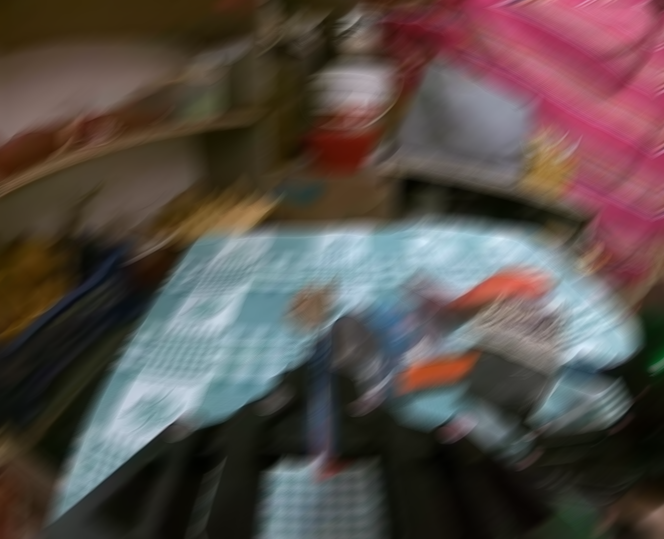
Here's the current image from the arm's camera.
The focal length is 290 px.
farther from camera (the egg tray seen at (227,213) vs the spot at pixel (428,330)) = The egg tray seen at (227,213).
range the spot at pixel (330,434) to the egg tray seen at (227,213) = 747 millimetres.
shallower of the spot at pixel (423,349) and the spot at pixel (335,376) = The spot at pixel (335,376).
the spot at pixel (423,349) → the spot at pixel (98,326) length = 458 millimetres.
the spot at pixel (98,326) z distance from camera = 336 millimetres.
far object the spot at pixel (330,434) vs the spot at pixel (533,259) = The spot at pixel (533,259).
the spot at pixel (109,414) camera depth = 179 millimetres.
